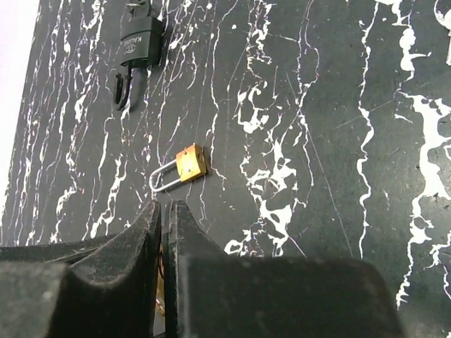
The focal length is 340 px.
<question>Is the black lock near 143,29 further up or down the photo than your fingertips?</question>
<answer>up</answer>
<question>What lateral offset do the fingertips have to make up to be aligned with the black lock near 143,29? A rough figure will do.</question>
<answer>3cm to the left</answer>
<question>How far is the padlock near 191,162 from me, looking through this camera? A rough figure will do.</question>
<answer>around 31cm</answer>
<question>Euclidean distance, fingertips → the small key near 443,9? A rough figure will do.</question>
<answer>around 21cm</answer>
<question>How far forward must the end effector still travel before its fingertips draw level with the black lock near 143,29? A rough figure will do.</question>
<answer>around 28cm</answer>
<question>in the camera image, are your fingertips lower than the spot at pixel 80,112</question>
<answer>yes</answer>
